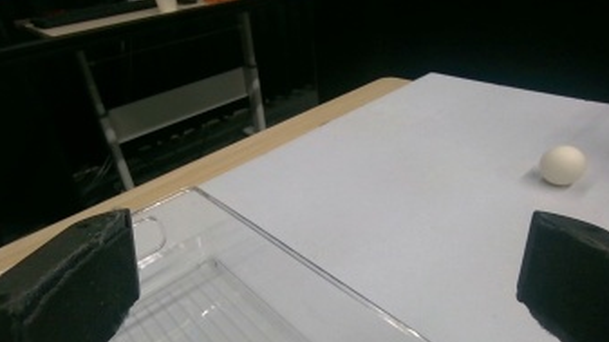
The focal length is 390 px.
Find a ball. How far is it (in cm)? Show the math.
Position in the image: (562, 165)
Opposite edges: (547, 150), (576, 180)
Apparent size = sqrt((576 - 547)^2 + (180 - 150)^2) = 42 px
Physical size: about 3.9 cm
Depth = focal length * physical size / apparent size = 390 * 3.9 / 42 = 36.2 cm
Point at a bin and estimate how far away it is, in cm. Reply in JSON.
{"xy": [271, 341], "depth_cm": 27.7}
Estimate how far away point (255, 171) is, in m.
0.491
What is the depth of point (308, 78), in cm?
267.3
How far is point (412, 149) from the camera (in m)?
0.496
